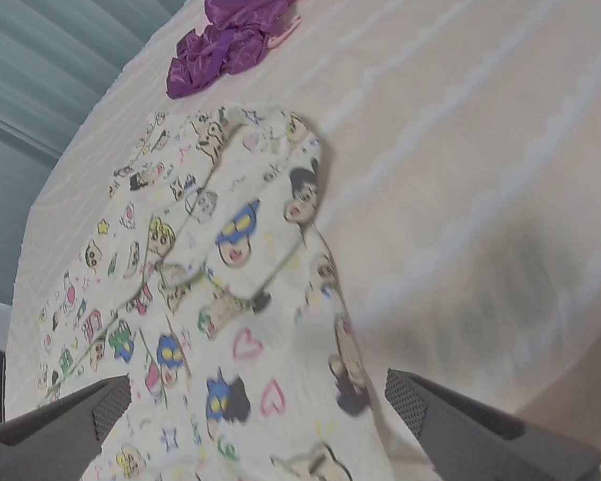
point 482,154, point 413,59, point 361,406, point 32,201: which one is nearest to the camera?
point 361,406

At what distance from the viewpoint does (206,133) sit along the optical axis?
0.950ft

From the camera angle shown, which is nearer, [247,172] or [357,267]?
[357,267]

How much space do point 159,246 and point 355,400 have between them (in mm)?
250

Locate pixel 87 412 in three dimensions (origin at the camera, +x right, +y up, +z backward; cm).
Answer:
(-5.7, -4.9, -5.3)

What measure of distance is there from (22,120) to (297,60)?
1.663 metres

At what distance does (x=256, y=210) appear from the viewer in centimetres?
20.6

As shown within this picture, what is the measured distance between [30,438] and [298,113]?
299 millimetres

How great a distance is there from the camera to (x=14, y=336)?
561 millimetres

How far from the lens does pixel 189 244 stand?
26.7 centimetres

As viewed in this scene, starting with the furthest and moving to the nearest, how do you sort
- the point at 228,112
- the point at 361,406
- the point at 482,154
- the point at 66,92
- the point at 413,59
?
1. the point at 66,92
2. the point at 228,112
3. the point at 413,59
4. the point at 482,154
5. the point at 361,406

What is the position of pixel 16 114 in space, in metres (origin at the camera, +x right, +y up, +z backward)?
(-1.480, 0.705, -0.888)

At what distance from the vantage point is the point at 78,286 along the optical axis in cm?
37.6

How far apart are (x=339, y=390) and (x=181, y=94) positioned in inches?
19.60

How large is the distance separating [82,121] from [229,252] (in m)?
1.638

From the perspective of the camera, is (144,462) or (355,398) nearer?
(355,398)

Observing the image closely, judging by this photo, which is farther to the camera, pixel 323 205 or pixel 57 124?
pixel 57 124

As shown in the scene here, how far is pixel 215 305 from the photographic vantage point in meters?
0.205

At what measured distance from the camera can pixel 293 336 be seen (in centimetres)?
17.7

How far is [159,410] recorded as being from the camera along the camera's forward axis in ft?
0.684

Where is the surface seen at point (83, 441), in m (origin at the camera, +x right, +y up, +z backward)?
(-0.057, -0.056, -0.049)

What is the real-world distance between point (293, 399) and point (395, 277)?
9.8cm

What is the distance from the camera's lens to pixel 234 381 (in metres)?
0.172
